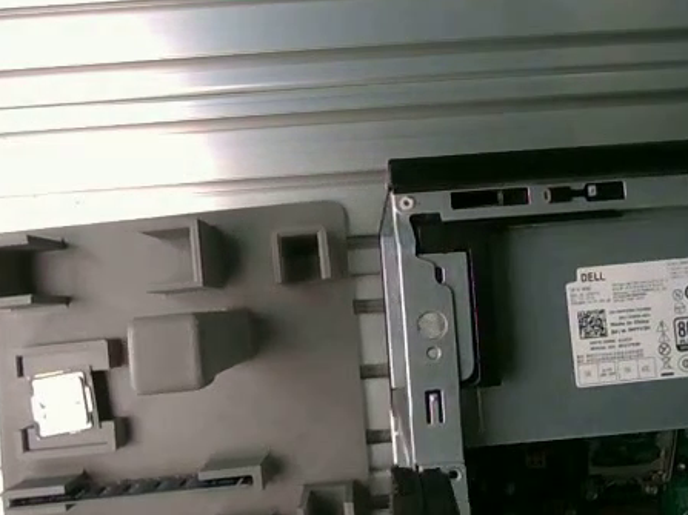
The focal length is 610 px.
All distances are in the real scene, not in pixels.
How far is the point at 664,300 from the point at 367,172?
20.7 cm

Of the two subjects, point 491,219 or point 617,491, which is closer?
point 491,219

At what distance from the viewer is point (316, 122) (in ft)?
1.256

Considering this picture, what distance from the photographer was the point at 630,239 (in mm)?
214

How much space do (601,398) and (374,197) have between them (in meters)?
0.202

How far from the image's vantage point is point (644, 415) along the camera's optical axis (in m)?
0.210

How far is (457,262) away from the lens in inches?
7.99

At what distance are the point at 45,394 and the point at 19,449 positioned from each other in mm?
35

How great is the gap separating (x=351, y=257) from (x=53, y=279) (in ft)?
0.594

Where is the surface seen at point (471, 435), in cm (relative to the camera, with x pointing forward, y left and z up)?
(21.2, -4.5, -6.3)

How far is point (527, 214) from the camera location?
20.7 centimetres

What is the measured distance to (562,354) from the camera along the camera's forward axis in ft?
0.696

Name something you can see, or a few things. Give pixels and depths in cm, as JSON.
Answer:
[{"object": "cpu", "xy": [60, 403], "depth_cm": 35.9}, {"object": "grey fixture tray", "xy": [288, 411], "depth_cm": 36.6}]

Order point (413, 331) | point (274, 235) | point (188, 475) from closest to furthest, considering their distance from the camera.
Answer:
point (413, 331) → point (274, 235) → point (188, 475)

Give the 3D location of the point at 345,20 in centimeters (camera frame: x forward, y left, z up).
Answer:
(38.5, -0.1, 15.0)

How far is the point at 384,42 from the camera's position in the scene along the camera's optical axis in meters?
0.384

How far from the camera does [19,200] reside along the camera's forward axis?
389mm

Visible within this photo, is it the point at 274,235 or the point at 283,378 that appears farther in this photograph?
the point at 283,378
